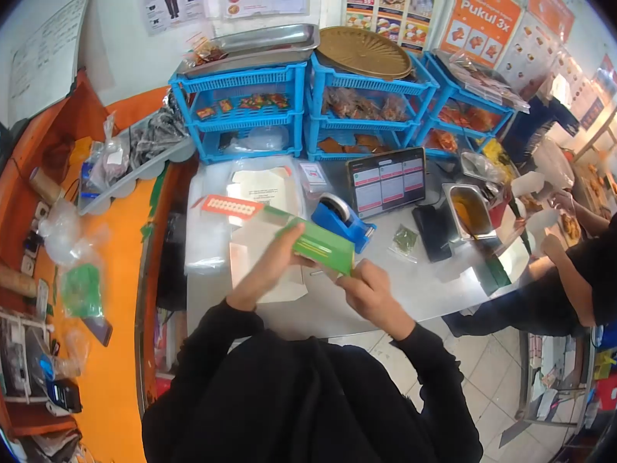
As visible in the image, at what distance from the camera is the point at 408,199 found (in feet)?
2.076

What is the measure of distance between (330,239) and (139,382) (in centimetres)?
61.4

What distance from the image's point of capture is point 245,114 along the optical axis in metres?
0.587

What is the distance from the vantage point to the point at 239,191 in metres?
0.552

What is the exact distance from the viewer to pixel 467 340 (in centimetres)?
118.7

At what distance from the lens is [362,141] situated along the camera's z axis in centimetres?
73.5

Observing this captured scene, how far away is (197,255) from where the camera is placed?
1.709ft

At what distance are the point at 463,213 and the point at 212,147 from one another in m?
0.826

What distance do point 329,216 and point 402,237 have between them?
0.720 feet

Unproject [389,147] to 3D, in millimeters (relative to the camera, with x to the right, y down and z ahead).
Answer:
(270, -279, 726)

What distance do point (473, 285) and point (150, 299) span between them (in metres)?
0.926

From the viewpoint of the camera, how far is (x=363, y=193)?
1.935 feet

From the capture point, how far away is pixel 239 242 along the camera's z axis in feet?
1.723

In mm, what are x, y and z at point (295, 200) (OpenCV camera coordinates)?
(-31, -75, 575)

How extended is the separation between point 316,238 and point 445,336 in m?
1.401

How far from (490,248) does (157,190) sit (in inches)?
42.28

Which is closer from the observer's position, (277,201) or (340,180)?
(277,201)

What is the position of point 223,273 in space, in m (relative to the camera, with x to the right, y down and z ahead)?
(-0.193, 0.097, 0.511)

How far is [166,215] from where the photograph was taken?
67.3 cm
